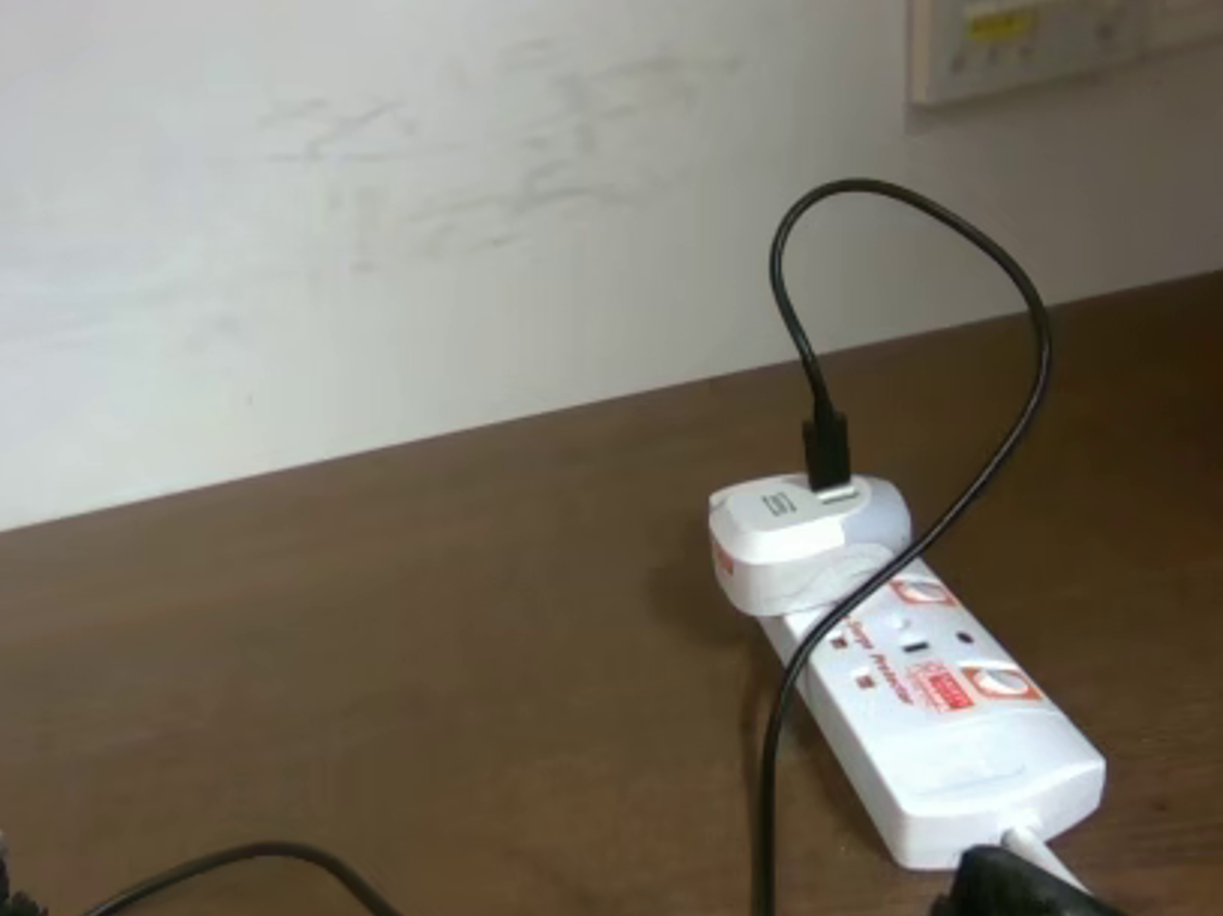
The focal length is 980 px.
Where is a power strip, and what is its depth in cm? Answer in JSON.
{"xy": [969, 761], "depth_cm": 28.5}
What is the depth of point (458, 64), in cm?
52.8
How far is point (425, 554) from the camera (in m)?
0.50
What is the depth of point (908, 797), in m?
0.28
